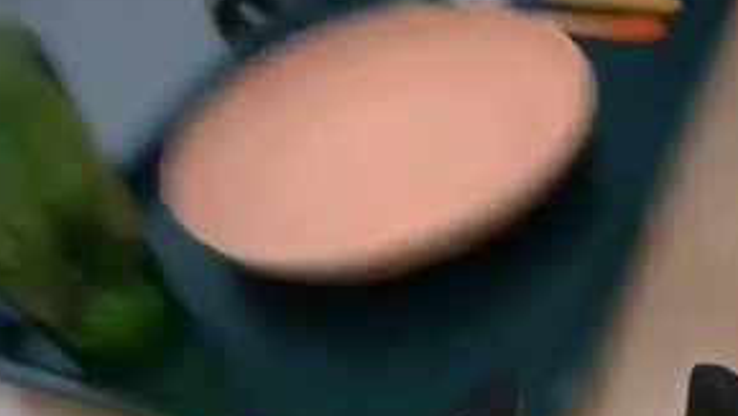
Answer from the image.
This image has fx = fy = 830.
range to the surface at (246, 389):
17 inches
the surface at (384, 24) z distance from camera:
23 inches
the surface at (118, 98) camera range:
102 inches
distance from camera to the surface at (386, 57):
23 inches
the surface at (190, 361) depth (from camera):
18 inches
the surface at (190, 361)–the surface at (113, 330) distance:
2 inches
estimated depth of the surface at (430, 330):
16 inches
